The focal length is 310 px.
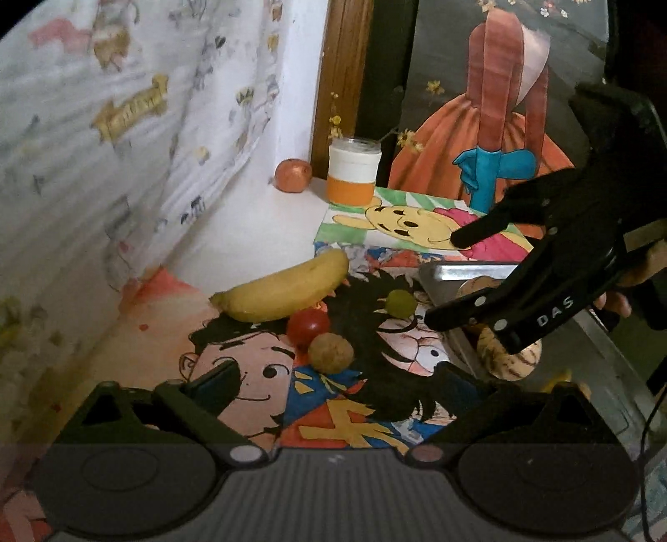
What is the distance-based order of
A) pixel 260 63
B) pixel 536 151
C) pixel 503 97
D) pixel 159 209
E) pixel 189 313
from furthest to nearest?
pixel 536 151
pixel 503 97
pixel 260 63
pixel 189 313
pixel 159 209

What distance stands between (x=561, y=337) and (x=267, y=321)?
0.29 meters

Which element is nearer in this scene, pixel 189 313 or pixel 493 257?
pixel 189 313

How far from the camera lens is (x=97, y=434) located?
52 millimetres

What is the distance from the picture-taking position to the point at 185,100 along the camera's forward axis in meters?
0.18

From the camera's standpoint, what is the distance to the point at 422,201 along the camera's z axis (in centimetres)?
53.6

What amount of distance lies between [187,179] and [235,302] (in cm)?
11.8

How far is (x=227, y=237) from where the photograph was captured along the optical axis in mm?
343

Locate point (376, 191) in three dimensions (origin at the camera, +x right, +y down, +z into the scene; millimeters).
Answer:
(76, -182, 551)

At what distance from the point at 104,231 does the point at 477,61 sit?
83.0cm

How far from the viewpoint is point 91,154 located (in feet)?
0.36

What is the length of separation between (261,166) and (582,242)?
47.1 centimetres

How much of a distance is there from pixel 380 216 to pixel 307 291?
0.27 metres

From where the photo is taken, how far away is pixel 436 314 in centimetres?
18.4

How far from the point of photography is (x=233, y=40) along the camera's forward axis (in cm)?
22.3

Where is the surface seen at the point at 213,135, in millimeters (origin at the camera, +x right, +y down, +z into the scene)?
(-114, -145, 249)

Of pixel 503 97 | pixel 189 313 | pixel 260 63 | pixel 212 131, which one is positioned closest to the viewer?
pixel 189 313

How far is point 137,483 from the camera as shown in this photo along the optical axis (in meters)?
0.04

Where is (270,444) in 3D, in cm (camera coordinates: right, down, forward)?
(-3.5, 8.4, 15.1)

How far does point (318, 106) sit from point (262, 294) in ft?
1.37

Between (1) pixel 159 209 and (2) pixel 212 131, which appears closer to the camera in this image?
(1) pixel 159 209

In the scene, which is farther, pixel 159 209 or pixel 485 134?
pixel 485 134

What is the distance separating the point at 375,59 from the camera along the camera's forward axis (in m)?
0.59
